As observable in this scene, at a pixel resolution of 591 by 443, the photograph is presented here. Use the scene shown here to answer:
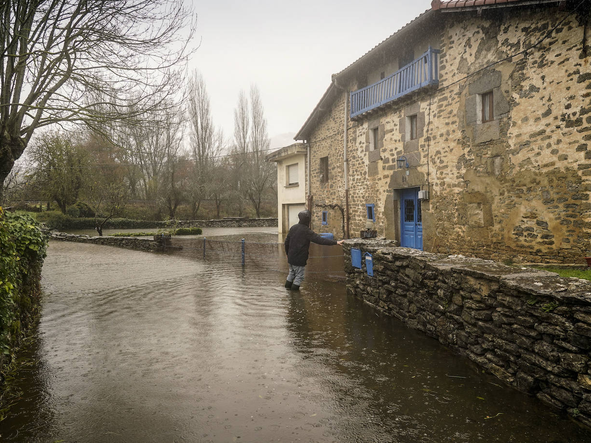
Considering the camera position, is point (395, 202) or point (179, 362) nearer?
point (179, 362)

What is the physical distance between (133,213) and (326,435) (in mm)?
37376

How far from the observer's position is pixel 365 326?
596 centimetres

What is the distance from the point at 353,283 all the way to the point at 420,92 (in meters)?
7.45

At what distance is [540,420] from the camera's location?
10.7 ft

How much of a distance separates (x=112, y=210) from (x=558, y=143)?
80.8 ft

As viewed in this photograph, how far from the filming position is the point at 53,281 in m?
10.5

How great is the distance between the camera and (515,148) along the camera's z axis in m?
9.32

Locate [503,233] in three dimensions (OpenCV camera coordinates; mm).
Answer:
(5090, 290, 9771)

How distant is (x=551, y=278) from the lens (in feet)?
12.6

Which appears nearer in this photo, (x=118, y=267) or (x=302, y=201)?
(x=118, y=267)

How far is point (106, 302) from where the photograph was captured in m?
7.89

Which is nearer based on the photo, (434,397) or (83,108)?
(434,397)

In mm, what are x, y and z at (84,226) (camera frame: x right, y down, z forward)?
(-16413, 358, 31606)

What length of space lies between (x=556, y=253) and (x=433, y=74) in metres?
6.30

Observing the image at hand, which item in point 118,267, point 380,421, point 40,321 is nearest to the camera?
point 380,421

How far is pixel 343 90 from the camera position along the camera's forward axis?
1705cm

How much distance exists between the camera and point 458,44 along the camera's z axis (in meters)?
11.1

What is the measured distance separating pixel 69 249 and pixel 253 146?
26.4m

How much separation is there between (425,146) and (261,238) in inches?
515

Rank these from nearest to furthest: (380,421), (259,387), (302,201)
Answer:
(380,421), (259,387), (302,201)

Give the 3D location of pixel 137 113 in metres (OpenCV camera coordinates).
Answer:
(-3.46, -2.37, 8.87)

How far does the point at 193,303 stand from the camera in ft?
24.8
